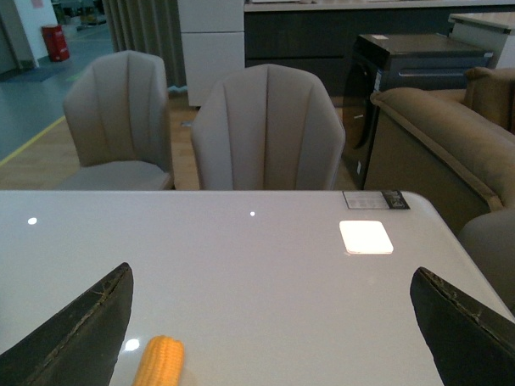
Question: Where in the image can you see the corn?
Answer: 156,370

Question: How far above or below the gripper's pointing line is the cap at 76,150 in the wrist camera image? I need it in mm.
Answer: I don't see any cap in this image.

